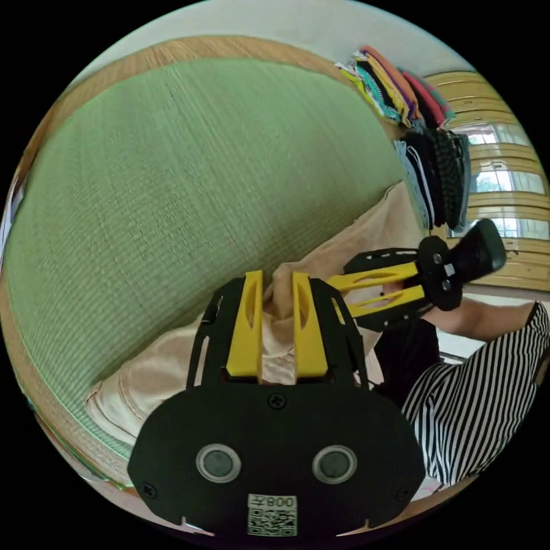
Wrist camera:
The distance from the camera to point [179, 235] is 132 mm.
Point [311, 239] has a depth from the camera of 201 mm.
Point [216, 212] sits 146 mm from the camera.
